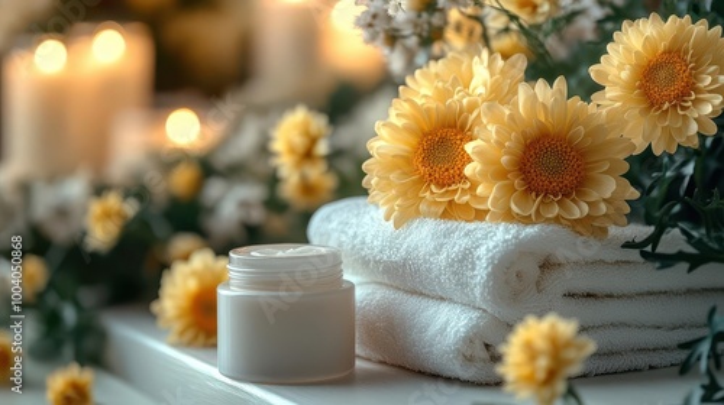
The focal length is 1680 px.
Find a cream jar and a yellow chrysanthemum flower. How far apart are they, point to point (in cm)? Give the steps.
Cream jar: at (285, 314), depth: about 75.9 cm
Yellow chrysanthemum flower: at (550, 162), depth: about 74.2 cm
Gap in the image plane: about 13.6 cm
Depth gap = 75.9 - 74.2 = 1.7 cm
Distance = sqrt(gap in the image plane^2 + depth gap^2) = sqrt(13.6^2 + 1.7^2) = 13.7 cm
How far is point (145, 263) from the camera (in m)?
1.092
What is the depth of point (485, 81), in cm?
77.9
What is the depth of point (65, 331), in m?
1.010
